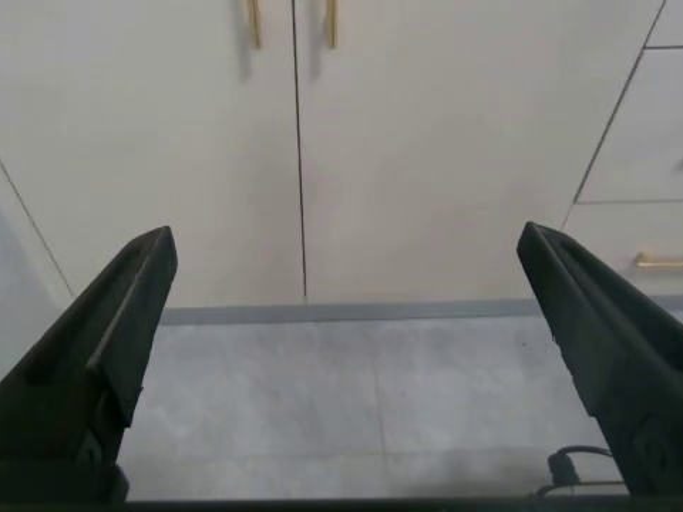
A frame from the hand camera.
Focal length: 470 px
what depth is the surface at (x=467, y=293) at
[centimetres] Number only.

77

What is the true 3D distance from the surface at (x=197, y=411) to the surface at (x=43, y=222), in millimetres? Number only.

363

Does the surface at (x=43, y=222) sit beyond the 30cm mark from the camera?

Yes

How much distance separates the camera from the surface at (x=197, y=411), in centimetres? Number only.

73

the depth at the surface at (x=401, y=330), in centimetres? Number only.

84

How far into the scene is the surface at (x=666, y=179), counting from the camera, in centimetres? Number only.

64

